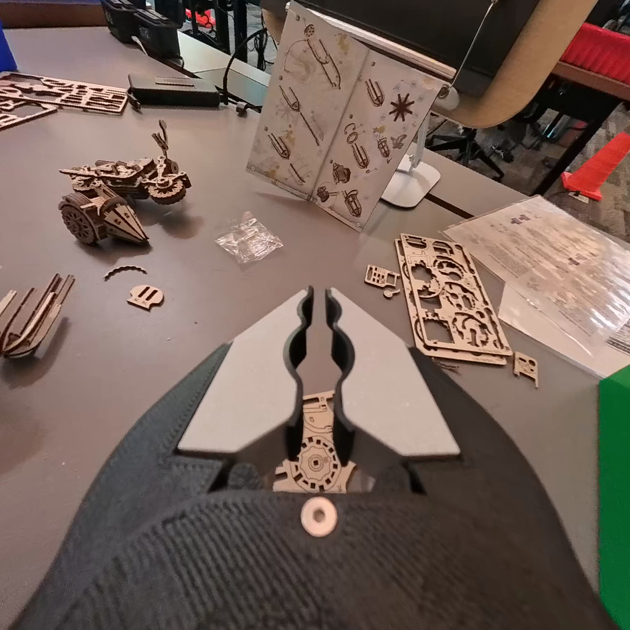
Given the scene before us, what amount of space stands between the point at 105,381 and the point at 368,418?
0.694 feet

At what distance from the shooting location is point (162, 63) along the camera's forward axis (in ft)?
1.909

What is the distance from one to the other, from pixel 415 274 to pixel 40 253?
36.4 centimetres

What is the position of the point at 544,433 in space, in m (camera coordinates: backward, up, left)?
(-0.238, -0.100, -0.192)

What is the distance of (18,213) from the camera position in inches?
11.31

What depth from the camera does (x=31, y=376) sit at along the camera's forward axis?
0.663ft

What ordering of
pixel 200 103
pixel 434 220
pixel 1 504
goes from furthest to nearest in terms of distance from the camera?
pixel 200 103
pixel 434 220
pixel 1 504

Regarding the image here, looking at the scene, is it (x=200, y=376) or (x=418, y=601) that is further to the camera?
(x=200, y=376)

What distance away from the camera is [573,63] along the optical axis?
1075mm

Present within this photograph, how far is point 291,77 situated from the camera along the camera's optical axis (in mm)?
316

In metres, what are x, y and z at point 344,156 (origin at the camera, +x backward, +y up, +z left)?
(-0.348, 0.189, -0.036)

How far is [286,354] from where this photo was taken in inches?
3.58

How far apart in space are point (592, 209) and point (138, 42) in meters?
2.973

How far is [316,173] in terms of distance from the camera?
1.201 feet

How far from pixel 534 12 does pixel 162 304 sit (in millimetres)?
421

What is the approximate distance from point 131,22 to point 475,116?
701 mm

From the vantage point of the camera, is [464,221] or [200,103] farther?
[200,103]

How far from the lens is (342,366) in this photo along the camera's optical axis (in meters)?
0.107

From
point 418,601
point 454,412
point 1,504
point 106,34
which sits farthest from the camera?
point 106,34

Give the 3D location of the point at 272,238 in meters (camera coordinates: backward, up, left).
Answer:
(-0.319, 0.083, 0.046)

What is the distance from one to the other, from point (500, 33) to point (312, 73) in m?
0.182

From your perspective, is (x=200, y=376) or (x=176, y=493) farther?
(x=200, y=376)

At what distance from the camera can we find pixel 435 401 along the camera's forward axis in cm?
7.5
